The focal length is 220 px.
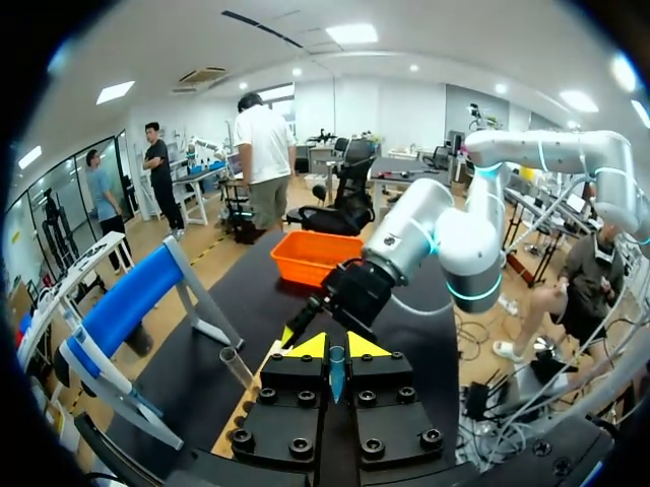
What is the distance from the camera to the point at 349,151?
8.816 ft

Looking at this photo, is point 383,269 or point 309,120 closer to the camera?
point 383,269

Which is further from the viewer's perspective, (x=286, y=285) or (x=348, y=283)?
(x=286, y=285)

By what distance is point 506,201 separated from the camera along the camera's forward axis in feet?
12.49

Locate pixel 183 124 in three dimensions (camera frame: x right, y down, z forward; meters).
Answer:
(-3.394, -2.897, 3.242)

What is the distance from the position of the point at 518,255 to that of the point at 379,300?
287.2 centimetres

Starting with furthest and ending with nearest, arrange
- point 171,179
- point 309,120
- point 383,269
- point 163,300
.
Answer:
point 309,120 > point 171,179 > point 163,300 > point 383,269

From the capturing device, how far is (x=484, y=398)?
75.0 centimetres

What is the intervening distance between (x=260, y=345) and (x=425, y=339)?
373 mm

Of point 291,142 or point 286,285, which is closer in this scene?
point 286,285

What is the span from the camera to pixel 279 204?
176.9 cm

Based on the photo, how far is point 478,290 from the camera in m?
0.27

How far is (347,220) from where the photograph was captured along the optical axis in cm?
140.7

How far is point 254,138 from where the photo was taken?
129.6 centimetres

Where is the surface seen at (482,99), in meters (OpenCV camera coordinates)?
(3.448, -3.622, 3.168)

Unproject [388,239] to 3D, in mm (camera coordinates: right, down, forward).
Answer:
(77, -21, 310)

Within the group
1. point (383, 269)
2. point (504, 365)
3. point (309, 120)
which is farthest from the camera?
point (309, 120)

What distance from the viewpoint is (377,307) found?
0.29 metres

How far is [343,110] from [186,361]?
17.658ft

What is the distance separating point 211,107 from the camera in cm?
379.3

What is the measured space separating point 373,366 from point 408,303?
49.8 cm

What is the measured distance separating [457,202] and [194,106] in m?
6.03

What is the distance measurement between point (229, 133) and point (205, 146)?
510 millimetres
